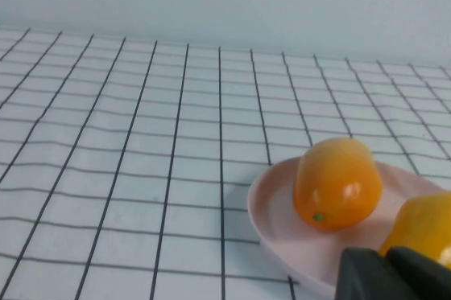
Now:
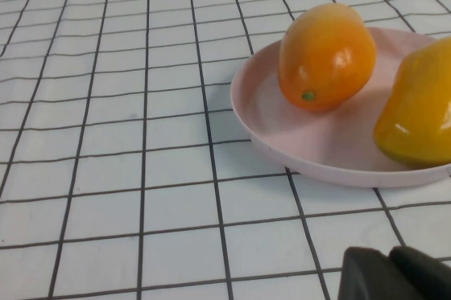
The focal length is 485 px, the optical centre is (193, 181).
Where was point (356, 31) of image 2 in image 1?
[367, 168]
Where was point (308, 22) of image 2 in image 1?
[325, 152]
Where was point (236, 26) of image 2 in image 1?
[257, 132]
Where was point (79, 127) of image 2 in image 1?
[104, 200]
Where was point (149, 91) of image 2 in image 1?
[172, 178]
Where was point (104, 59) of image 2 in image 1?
[135, 139]
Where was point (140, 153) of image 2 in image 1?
[157, 235]
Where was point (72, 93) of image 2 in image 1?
[102, 166]
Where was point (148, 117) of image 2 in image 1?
[169, 203]
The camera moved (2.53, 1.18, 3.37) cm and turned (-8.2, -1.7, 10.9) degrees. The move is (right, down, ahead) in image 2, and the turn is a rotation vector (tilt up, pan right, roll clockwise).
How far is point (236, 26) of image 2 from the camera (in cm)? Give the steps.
In image 1: (257, 132)
Lens distortion: small
Corrected for the turn = (257, 132) rotated by (8.2, 1.7, -10.9) degrees = (256, 47)
Disparity in y = 47 - 26 = 21 px
Pixels from centre = 47 - 181 = -134 px
Depth = (focal length · move down - pixels from centre · move ahead) / disparity = (485 · 1.18 - (-134) · 3.37) / 21 = (572.3 - (-451.58)) / 21 = 1023.88 / 21 = 48.8 cm
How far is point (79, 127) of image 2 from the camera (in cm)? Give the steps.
In image 1: (104, 200)
Lens distortion: small
Corrected for the turn = (104, 200) rotated by (8.2, 1.7, -10.9) degrees = (117, 146)
Disparity in x = 117 - 79 = 38 px
Pixels from centre = 117 - 193 = -76 px
Depth = (focal length · move right - pixels from centre · move ahead) / disparity = (485 · 2.53 - (-76) · 3.37) / 38 = (1227.05 - (-256.12)) / 38 = 1483.17 / 38 = 39.0 cm
